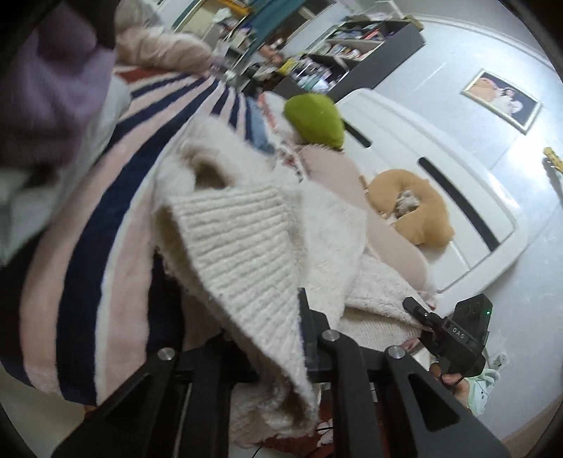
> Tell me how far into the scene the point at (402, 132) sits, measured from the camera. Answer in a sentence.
From where the picture was taken, the point at (402, 132) is about 91.6 cm away.
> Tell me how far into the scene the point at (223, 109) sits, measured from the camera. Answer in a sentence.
From where the picture was taken, the point at (223, 109) is about 65.5 cm away.
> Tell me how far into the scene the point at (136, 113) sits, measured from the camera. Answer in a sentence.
From where the picture was taken, the point at (136, 113) is about 28.6 cm away.
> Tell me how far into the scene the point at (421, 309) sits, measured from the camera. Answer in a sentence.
From where the picture was taken, the point at (421, 309) is about 23.7 cm away.
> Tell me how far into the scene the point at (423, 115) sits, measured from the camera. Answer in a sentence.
From where the picture was taken, the point at (423, 115) is about 96.4 cm away.
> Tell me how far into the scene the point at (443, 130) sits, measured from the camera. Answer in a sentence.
From where the picture was taken, the point at (443, 130) is about 84.6 cm away.
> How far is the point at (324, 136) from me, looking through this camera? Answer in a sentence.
The camera's distance to the point at (324, 136) comes out to 85.7 cm.
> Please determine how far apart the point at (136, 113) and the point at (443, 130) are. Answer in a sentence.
Going straight from the point at (136, 113) to the point at (443, 130) covers 136.9 cm.
